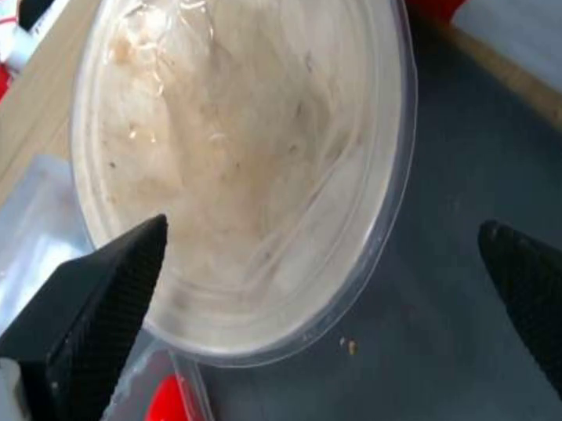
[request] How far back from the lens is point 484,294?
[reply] 145mm
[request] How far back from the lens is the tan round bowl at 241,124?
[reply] 219mm
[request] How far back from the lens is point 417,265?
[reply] 162mm
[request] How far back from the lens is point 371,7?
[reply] 128mm
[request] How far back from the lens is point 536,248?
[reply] 93mm
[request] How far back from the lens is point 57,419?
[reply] 69mm
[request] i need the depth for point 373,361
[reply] 159mm
